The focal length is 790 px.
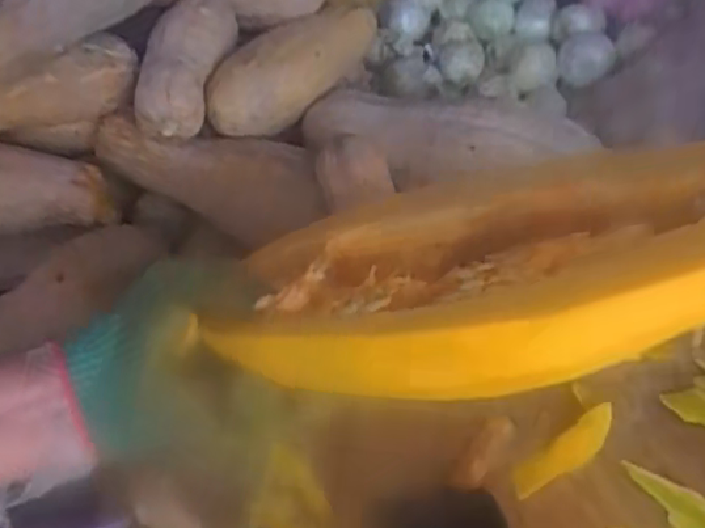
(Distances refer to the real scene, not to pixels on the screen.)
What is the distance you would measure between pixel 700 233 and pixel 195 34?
2.906 ft

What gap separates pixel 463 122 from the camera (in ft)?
3.550

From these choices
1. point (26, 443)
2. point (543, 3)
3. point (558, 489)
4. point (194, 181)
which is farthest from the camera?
point (543, 3)

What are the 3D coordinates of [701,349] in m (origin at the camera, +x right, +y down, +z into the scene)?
(0.292, 0.072, 0.683)

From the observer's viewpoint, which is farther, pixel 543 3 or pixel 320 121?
pixel 543 3

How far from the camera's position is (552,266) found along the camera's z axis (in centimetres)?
32.1

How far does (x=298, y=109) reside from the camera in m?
1.111

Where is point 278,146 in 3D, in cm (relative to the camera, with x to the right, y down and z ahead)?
(-10.0, -15.9, 106.8)

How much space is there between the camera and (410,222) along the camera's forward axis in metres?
0.400

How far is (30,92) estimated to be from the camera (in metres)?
1.037

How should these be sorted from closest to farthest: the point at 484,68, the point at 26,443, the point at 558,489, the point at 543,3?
the point at 26,443 < the point at 558,489 < the point at 484,68 < the point at 543,3

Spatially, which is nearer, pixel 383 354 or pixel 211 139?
pixel 383 354

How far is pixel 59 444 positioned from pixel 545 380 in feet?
0.726

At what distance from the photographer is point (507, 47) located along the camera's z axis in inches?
67.21

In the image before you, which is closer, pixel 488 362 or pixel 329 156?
pixel 488 362

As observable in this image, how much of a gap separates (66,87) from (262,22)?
0.345m

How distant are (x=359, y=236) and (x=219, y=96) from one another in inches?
27.62

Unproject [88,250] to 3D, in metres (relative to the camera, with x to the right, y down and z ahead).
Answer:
(-0.337, -0.017, 0.988)

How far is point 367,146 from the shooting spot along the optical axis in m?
1.044

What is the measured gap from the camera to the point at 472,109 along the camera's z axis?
1.073 meters

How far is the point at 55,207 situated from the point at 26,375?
2.372ft

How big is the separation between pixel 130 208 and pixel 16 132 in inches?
7.62

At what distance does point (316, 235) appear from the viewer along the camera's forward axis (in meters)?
0.424
